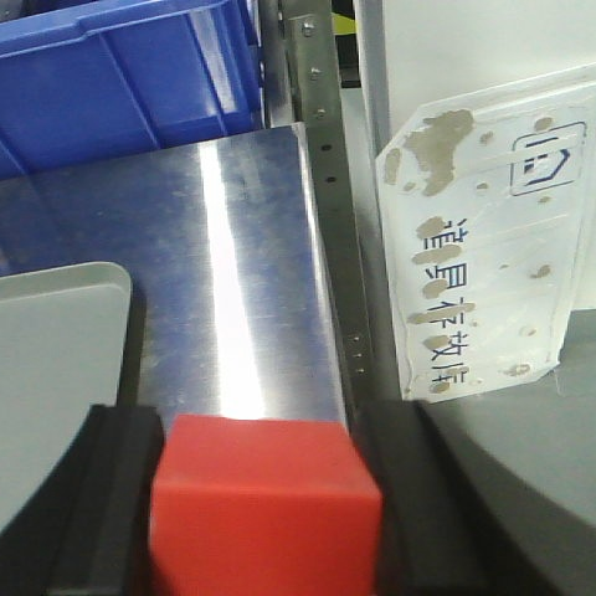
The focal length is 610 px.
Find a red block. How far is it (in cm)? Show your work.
Pixel: (263, 514)
Opposite edges: (152, 505), (381, 505)
Size in pixels = 381 - 152 = 229 px
Physical size: about 3.3 cm
Distance = focal length * physical size / size in pixels = 610 * 3.3 / 229 = 8.8 cm
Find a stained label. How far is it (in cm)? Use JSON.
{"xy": [482, 248], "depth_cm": 94.7}
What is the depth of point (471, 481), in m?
0.09
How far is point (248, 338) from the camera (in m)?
0.40
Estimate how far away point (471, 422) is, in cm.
118.6
